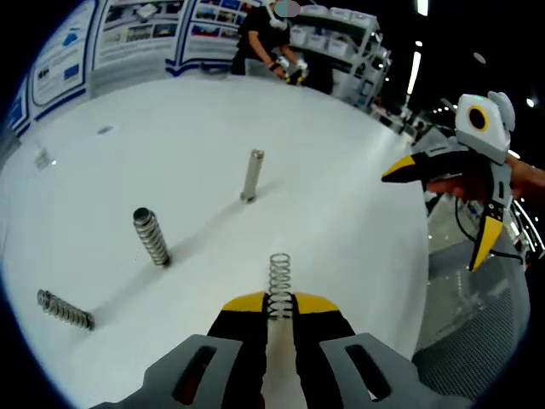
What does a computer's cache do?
It keeps frequently used data close at hand so it can be accessed faster.
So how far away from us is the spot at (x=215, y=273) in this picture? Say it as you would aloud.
one hundred thirty-one millimetres
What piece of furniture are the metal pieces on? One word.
Table
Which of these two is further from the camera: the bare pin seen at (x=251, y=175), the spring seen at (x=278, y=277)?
the bare pin
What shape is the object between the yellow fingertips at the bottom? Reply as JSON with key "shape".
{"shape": "coil"}
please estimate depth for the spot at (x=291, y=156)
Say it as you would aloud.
two hundred eighty-nine millimetres
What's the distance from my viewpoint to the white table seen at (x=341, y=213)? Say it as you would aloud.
two hundred twenty-two millimetres
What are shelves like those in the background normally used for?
Shelves are normally used for storing or displaying things.
